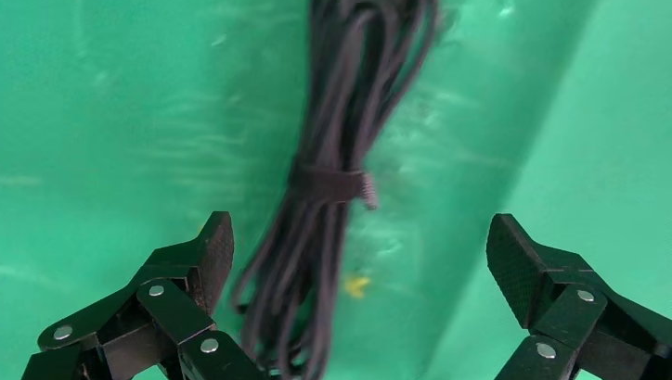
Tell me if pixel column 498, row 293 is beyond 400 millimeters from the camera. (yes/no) No.
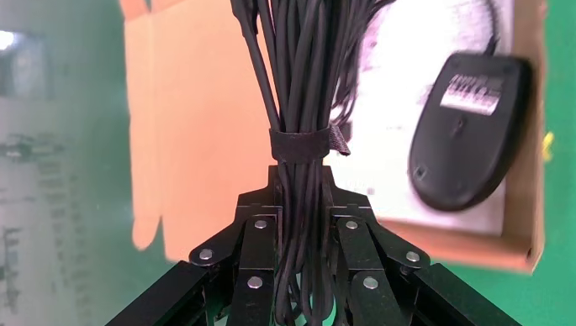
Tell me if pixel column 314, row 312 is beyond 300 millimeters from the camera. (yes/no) No.
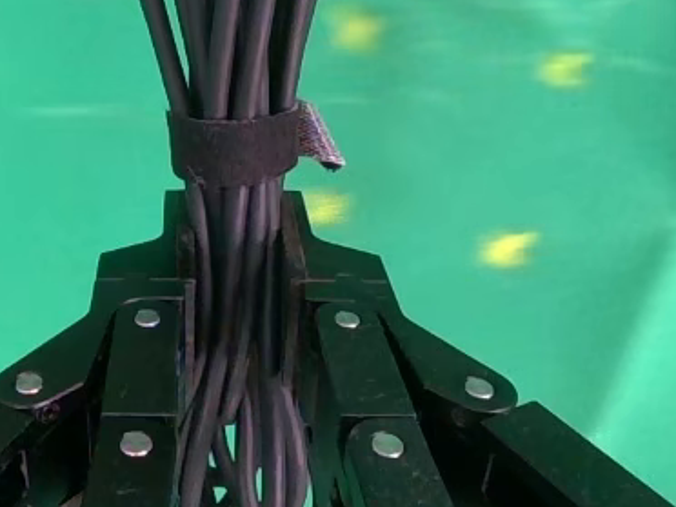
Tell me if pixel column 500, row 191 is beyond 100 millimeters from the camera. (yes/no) Yes.
